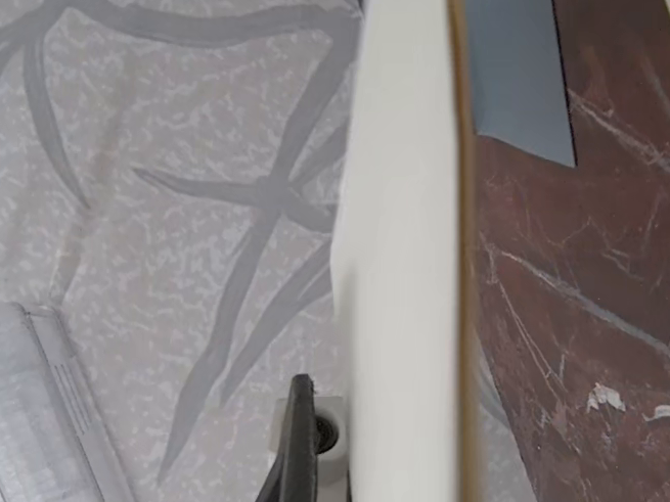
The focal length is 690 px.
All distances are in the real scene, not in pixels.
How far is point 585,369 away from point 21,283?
1.536 feet

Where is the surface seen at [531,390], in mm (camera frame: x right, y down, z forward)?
(147, 97, 492)

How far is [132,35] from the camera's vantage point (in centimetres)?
64.0

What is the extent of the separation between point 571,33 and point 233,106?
39.7 cm

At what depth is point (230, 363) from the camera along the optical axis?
2.060 ft

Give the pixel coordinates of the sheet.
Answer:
(408, 284)

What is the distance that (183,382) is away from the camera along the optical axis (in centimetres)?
62.4

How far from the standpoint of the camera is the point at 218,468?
0.620m

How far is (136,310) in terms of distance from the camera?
0.625 meters

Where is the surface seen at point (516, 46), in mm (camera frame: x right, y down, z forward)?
(89, -89, 342)

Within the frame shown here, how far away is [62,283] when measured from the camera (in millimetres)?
622

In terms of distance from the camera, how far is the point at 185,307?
62.8 cm

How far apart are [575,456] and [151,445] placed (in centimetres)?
36.9

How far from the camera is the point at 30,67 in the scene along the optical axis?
63.2cm

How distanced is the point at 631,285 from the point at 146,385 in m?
0.446
